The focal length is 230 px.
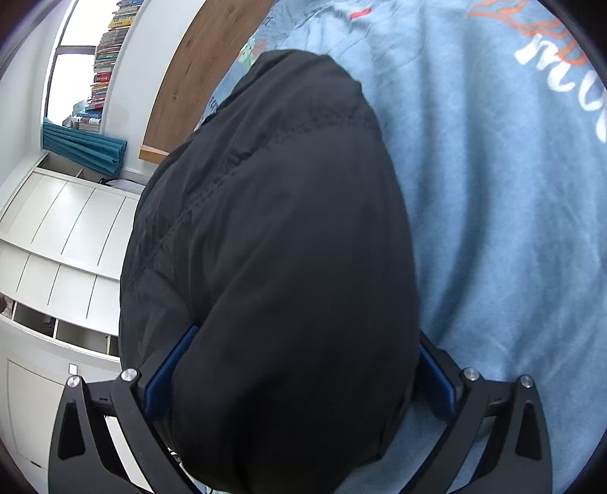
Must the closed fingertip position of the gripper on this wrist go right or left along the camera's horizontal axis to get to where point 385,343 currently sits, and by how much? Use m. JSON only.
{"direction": "right", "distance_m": 0.026}

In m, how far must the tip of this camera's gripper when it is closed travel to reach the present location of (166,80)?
1.625

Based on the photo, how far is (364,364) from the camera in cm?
6.6

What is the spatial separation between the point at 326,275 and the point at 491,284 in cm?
6.2

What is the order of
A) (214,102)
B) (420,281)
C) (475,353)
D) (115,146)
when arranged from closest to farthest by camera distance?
(475,353) < (420,281) < (214,102) < (115,146)

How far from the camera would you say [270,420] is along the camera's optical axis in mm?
67

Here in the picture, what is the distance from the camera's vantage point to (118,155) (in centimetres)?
118.9

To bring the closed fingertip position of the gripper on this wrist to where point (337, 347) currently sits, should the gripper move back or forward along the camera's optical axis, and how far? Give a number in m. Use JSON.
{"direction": "back", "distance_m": 0.064}

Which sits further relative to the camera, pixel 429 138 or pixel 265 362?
pixel 429 138

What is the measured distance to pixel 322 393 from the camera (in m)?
0.065

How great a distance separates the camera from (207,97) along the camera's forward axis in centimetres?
111.8

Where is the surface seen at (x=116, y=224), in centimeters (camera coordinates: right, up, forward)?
(-124.9, 21.3, 120.7)

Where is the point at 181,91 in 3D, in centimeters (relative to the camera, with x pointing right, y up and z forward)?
(-74.9, 102.8, 104.6)

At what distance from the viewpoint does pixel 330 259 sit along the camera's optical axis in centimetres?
6.7

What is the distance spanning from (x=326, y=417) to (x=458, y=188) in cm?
10.4

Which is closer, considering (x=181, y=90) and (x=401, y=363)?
(x=401, y=363)

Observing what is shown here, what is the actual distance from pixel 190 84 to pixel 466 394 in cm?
163.8

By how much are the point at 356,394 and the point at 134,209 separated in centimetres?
181.5

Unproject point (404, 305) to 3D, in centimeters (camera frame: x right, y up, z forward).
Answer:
(3.4, -1.6, 7.0)

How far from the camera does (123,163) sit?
1.373 m

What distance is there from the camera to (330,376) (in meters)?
0.065

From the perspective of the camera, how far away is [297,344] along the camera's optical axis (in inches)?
2.56

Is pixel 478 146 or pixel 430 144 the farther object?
pixel 430 144

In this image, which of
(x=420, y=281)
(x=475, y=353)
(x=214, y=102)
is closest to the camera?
(x=475, y=353)

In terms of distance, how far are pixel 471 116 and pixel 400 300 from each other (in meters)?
0.095

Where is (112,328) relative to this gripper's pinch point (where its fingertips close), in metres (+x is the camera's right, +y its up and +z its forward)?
(-1.025, -0.362, 0.786)

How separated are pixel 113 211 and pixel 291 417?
5.883 feet
